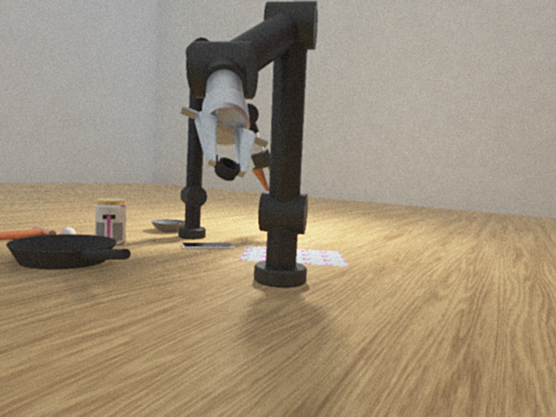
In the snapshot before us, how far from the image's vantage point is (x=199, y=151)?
137.9cm

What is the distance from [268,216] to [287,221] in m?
0.040

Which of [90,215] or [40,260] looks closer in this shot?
[40,260]

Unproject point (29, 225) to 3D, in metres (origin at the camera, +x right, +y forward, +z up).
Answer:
(-0.907, 1.481, -0.062)

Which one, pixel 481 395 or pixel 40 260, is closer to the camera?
pixel 481 395

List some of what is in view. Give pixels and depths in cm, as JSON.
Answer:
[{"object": "phone", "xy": [208, 246], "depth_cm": 123.7}, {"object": "cap", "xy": [225, 171], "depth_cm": 43.4}, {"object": "jar", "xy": [111, 219], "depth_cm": 118.4}]

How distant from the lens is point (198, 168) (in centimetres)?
138.4

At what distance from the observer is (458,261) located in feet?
4.187

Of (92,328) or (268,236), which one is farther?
(268,236)

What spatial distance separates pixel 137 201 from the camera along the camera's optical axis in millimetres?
2715

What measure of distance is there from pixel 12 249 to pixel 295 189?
25.01 inches

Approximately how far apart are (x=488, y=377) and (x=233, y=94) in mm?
486

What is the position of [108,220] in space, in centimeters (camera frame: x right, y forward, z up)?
(-49.2, 118.1, -3.4)

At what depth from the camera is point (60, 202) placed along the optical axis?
7.636 feet

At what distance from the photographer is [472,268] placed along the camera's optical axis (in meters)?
1.184

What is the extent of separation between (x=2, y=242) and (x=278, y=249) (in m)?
0.832

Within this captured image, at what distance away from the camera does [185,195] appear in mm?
1376

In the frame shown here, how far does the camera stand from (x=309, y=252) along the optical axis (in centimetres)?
127.6
